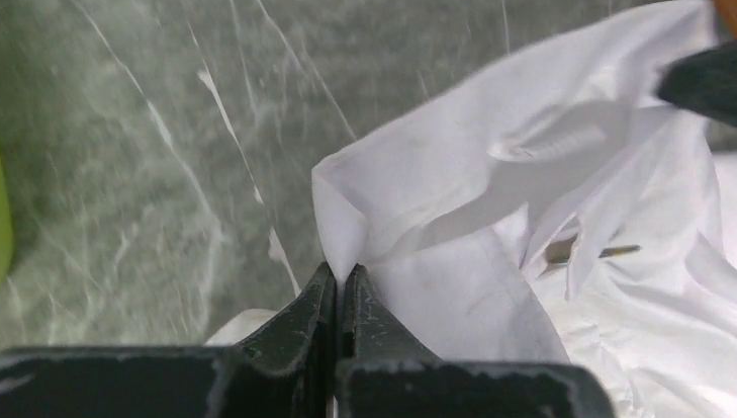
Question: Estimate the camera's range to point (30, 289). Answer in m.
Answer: From the viewpoint of this photo, point (30, 289) is 0.257m away.

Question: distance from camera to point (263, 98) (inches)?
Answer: Relative to the camera, point (263, 98) sits at a depth of 11.5in.

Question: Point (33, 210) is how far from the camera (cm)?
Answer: The estimated depth of point (33, 210) from the camera is 25.9cm.

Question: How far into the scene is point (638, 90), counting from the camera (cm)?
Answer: From where the picture was taken, point (638, 90) is about 16.5cm away.

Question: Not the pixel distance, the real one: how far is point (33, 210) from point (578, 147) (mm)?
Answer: A straight line from point (33, 210) to point (578, 147) would be 299mm long.

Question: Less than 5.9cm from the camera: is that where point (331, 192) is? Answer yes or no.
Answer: No.

